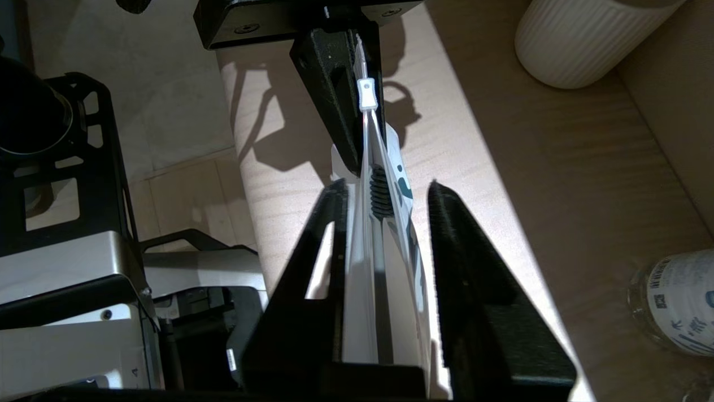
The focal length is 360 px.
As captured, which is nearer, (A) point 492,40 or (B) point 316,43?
(B) point 316,43

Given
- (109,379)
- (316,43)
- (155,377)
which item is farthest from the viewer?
(155,377)

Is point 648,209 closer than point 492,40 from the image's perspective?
Yes

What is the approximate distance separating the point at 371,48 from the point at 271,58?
201 mm

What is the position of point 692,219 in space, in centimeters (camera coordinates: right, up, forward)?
(28.2, -1.6, 29.9)

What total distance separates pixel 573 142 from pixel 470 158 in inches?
3.78

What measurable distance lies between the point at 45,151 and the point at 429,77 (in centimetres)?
45.8

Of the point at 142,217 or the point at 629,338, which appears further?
the point at 142,217

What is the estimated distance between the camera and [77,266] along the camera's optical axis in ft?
1.33

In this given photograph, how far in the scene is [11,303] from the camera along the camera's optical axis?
0.39m

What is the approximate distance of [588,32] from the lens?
26.7cm

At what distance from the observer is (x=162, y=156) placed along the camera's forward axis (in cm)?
119.5

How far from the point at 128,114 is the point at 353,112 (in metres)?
1.37

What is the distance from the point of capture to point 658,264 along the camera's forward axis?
0.849 ft

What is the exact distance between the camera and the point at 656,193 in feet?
1.00

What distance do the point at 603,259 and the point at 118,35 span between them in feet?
5.53

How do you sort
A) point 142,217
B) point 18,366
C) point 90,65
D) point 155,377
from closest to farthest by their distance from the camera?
point 18,366 → point 155,377 → point 142,217 → point 90,65

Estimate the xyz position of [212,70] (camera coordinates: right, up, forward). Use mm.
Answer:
(-522, 471, 1301)

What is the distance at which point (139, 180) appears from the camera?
3.840ft

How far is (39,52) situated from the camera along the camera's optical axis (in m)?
1.35

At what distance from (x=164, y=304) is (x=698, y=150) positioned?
931 mm

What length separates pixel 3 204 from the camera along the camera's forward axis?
1.395ft

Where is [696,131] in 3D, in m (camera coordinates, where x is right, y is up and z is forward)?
(0.272, 0.056, 0.285)
